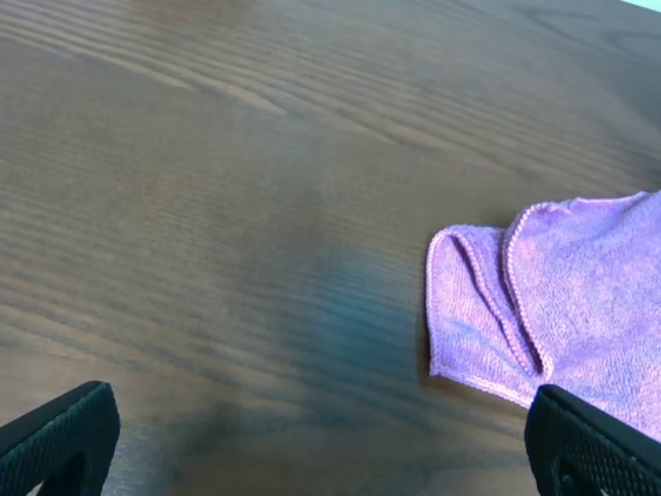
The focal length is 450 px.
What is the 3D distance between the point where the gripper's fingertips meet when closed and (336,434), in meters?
0.11

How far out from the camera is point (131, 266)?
8.31 inches

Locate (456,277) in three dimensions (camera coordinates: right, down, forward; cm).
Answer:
(6.9, 1.6, 24.7)

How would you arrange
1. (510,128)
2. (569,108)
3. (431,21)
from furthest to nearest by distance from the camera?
(431,21), (569,108), (510,128)

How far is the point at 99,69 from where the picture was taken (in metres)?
0.28

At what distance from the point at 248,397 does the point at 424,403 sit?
0.08m

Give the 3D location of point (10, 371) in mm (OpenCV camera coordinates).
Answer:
(-129, 50, 175)

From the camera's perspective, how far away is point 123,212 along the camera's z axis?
8.90 inches

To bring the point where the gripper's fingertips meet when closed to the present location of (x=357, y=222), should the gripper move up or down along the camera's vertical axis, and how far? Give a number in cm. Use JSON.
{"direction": "up", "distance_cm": 4.8}

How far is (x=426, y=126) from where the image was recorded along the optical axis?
319 mm

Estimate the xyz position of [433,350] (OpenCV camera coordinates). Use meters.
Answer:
(0.050, 0.050, 0.219)

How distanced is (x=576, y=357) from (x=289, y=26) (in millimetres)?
304

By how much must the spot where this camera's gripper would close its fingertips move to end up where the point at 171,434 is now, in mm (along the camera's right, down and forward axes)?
(-60, 41, 81)

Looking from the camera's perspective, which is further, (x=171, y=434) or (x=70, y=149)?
(x=70, y=149)

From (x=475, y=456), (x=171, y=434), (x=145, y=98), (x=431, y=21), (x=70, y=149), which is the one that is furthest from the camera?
(x=431, y=21)

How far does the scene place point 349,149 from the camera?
0.943 feet

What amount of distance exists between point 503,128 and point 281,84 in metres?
0.17

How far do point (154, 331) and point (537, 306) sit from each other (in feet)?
0.65

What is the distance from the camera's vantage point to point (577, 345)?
0.24 m

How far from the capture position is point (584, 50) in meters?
0.44

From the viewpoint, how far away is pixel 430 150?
30.5 cm

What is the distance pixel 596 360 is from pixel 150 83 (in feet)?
1.00

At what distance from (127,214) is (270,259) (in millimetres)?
77

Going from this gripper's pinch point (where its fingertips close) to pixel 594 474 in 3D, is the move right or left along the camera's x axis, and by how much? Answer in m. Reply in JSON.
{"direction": "right", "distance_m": 0.047}

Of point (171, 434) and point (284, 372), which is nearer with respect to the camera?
point (171, 434)

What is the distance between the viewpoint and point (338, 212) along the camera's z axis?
25.7 centimetres

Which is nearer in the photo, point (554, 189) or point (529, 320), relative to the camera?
point (529, 320)
